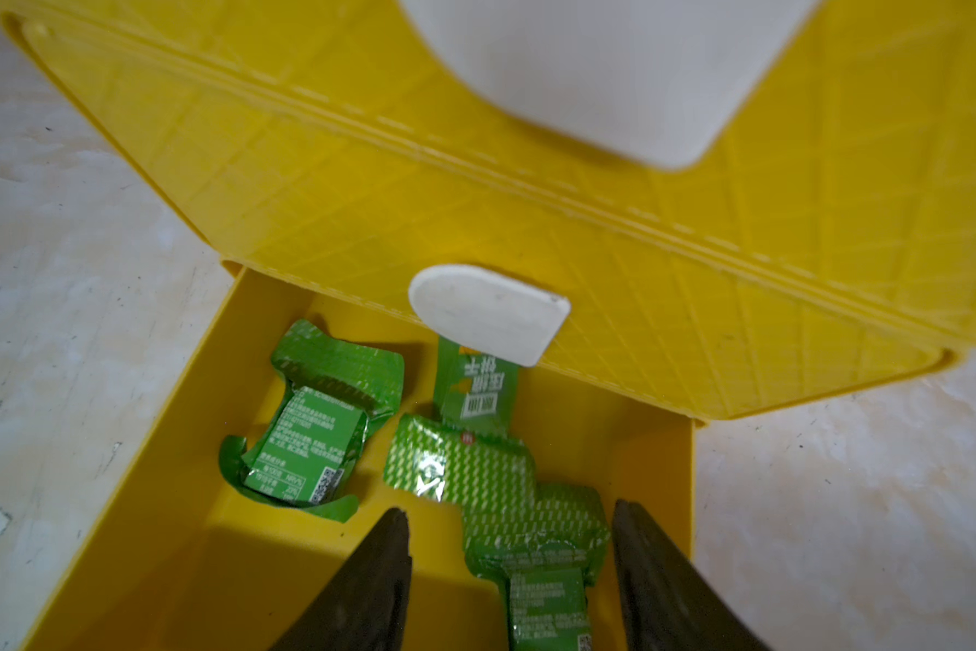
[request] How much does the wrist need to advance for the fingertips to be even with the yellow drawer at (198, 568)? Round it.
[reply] About 3 centimetres.
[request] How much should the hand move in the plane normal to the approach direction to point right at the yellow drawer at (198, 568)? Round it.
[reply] 13 centimetres to the left, then 7 centimetres down.
